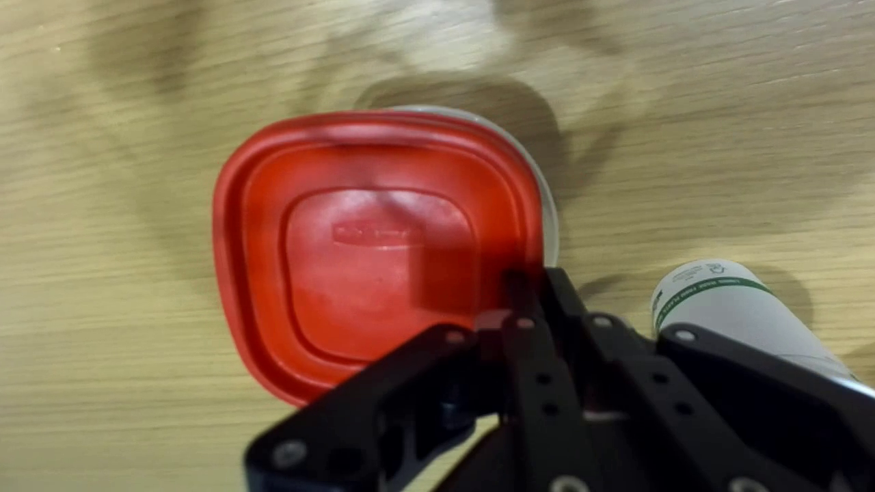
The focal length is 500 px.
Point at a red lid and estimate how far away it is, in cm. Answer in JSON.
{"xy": [378, 202], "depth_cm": 16.7}
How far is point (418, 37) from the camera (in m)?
0.250
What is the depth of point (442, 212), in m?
0.167
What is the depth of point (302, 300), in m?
0.185
